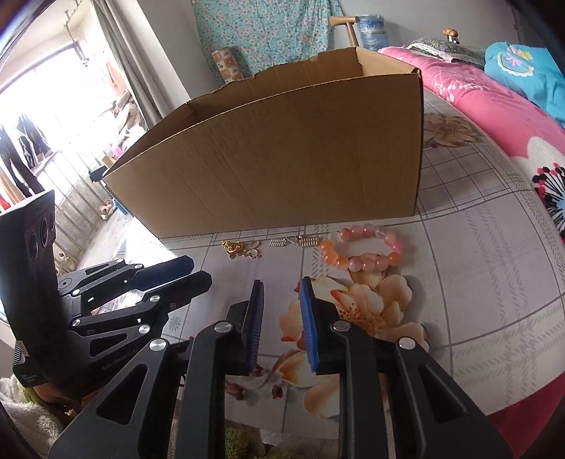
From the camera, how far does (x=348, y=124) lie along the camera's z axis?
0.11 meters

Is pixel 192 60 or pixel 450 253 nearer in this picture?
pixel 450 253

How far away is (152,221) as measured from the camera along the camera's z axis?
0.753 ft

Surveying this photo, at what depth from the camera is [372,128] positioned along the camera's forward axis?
0.11 meters

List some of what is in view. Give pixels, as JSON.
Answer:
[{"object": "pink floral blanket", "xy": [494, 113]}]

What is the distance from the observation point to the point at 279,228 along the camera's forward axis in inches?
7.77

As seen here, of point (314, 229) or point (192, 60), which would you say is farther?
point (192, 60)

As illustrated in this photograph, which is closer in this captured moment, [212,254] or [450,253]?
[450,253]

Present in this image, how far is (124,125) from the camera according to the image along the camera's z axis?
1.45m

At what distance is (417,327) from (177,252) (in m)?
0.24

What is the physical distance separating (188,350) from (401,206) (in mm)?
167

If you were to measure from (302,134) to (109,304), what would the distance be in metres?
0.30

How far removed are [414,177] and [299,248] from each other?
10.5cm

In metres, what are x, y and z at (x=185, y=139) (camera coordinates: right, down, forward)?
(-0.066, -0.066, 0.132)

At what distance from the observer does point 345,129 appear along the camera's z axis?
0.11m

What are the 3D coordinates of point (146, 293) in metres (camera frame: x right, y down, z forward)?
(-0.089, 0.041, 0.122)

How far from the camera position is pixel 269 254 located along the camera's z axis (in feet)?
0.60

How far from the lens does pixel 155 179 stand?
168mm
